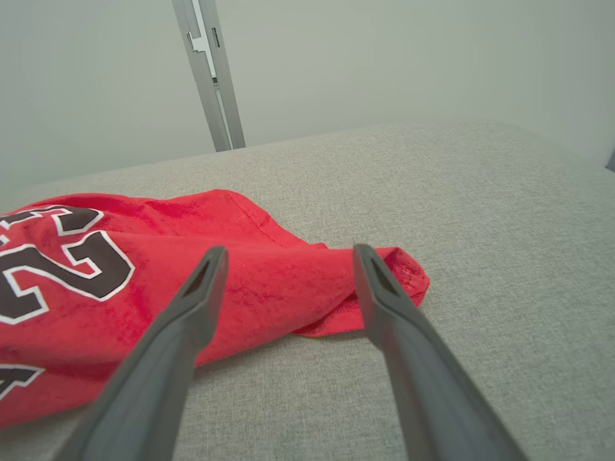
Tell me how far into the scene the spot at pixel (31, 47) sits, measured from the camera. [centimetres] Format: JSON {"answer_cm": 56.0}
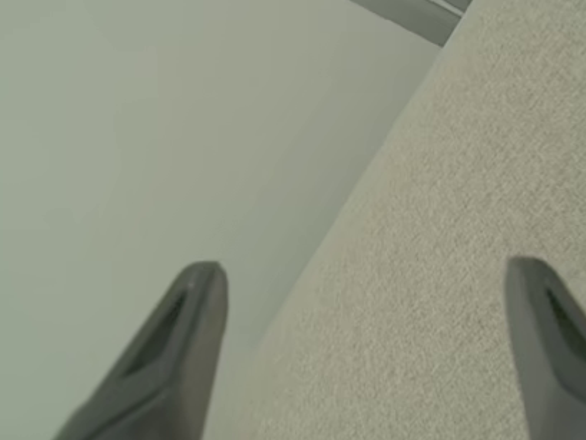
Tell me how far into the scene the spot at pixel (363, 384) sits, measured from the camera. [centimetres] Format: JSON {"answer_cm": 36.0}
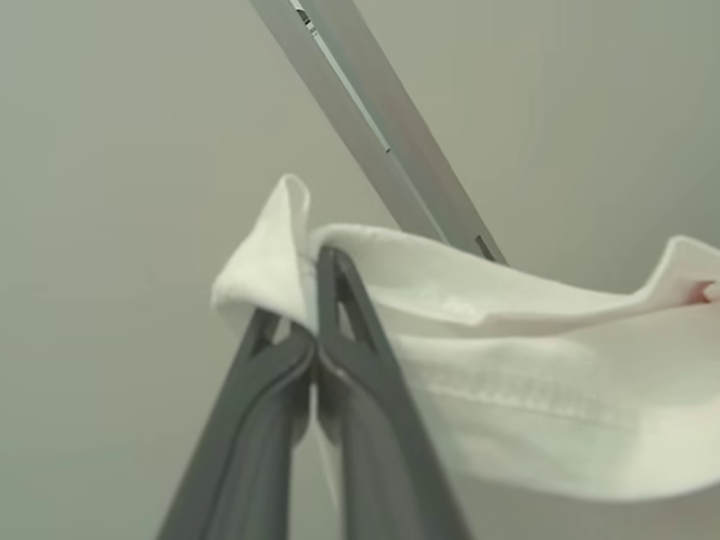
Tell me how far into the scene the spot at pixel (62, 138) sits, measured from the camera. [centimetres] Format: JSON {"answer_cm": 40.0}
